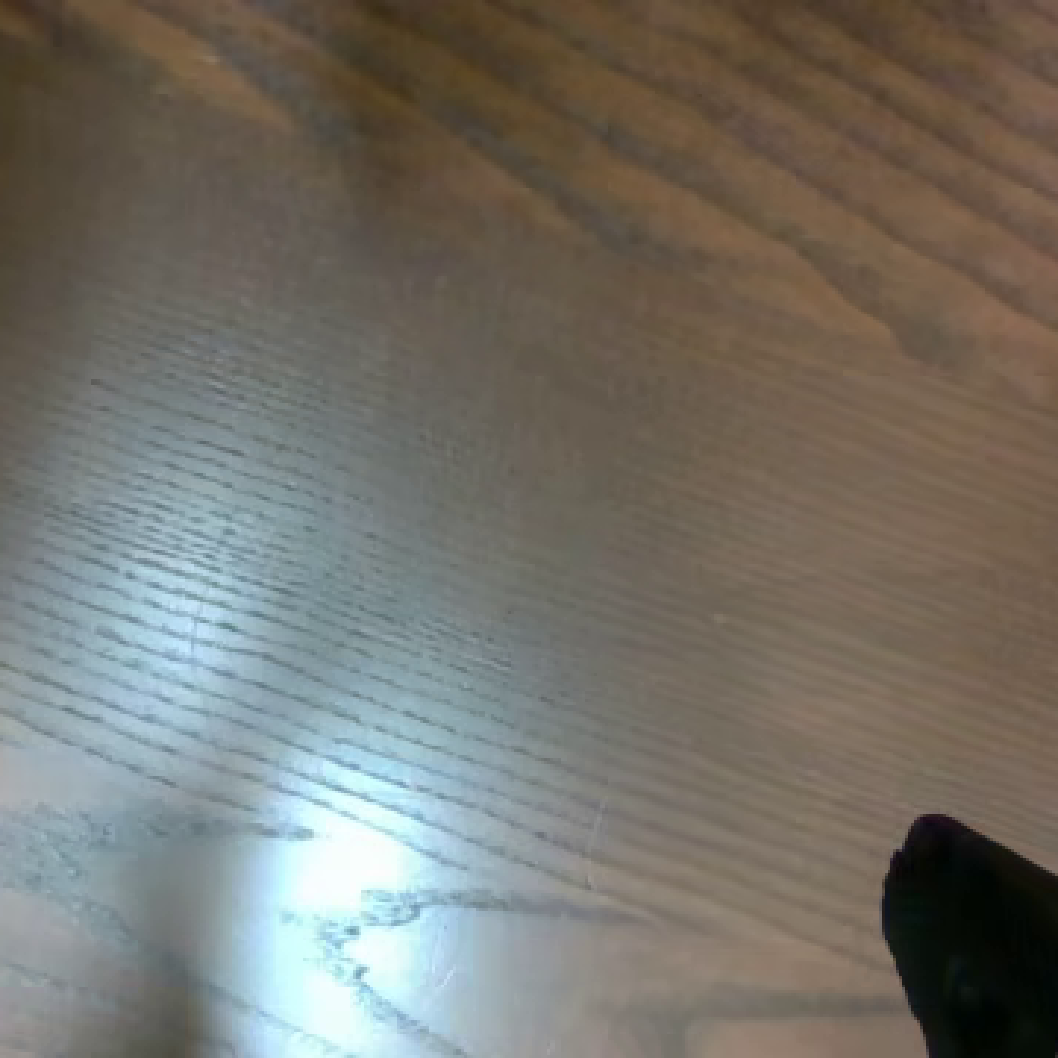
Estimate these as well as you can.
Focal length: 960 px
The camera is 24.7 centimetres above the table.
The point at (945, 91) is 0.0 centimetres above the table.
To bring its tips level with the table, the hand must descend 16.5 centimetres.
